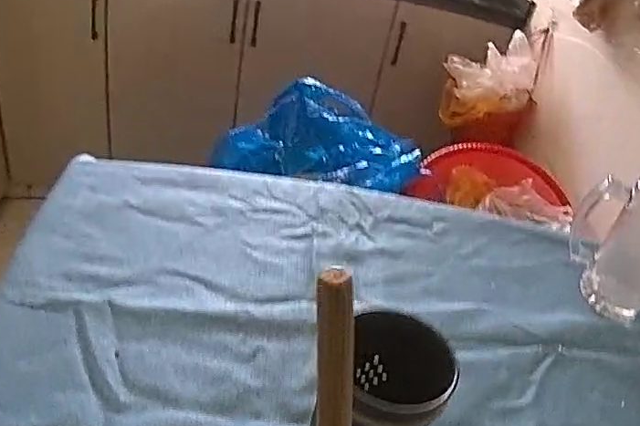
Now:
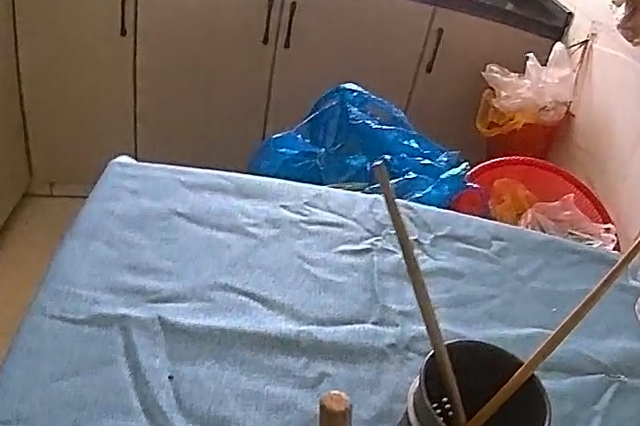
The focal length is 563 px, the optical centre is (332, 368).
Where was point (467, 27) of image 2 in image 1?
[430, 20]
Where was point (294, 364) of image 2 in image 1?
[231, 340]
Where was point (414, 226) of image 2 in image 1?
[355, 210]
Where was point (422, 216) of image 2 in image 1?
[364, 201]
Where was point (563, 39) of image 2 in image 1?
[524, 28]
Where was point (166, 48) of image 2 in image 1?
[136, 50]
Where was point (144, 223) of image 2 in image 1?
[99, 215]
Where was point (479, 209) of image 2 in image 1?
[435, 195]
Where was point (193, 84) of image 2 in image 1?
[163, 84]
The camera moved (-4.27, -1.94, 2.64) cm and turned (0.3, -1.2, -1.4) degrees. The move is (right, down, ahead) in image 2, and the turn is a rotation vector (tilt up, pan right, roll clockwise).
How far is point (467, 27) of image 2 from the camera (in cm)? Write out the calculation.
In image 1: (430, 20)
Lens distortion: too large to triangulate
Depth ≈ 119.0 cm
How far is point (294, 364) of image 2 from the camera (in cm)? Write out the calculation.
In image 1: (231, 340)
Lens distortion: small
Without the rotation = (231, 340) rotated by (-0.3, 1.2, 1.4) degrees = (244, 341)
Disparity in x = 244 − 294 = -50 px
Pixels from centre = 244 − 332 = -88 px
Depth = (focal length × move right − pixels from centre × move ahead) ÷ disparity = (563 × (-4.27) − (-88) × 2.64) ÷ (-50) = (-2404.01 − (-232.32)) ÷ (-50) = -2171.69 ÷ (-50) = 43.4 cm
